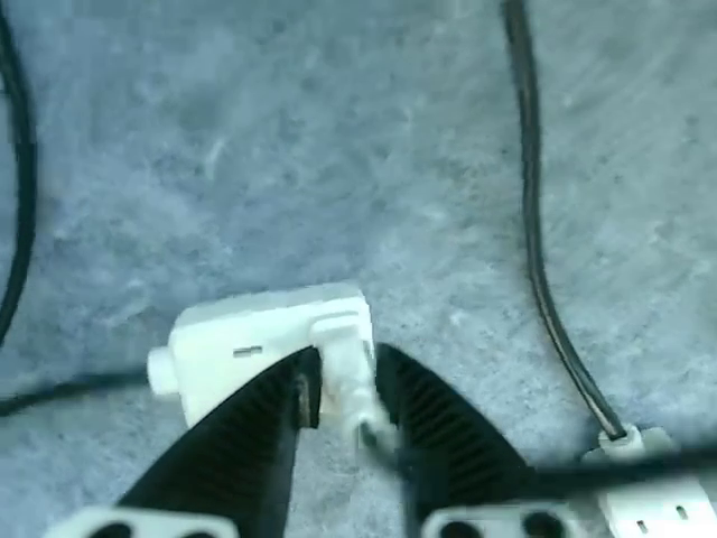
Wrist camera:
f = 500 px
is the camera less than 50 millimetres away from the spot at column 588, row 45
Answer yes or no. No.
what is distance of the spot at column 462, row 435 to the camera Around 97 millimetres.
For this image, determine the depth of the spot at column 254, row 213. Around 128 millimetres.
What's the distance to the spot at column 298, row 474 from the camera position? Around 163 millimetres.
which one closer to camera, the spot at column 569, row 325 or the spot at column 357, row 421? The spot at column 357, row 421.
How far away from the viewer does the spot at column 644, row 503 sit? Around 143 millimetres.
